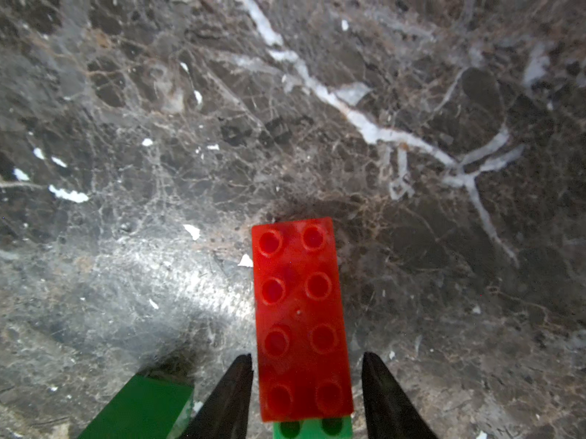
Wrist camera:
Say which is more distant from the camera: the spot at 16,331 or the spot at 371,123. the spot at 16,331
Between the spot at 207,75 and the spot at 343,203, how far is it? 7.7 centimetres
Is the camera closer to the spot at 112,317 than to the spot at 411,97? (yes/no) no
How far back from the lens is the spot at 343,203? 11.0 centimetres
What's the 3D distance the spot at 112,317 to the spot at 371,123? 14.9 centimetres
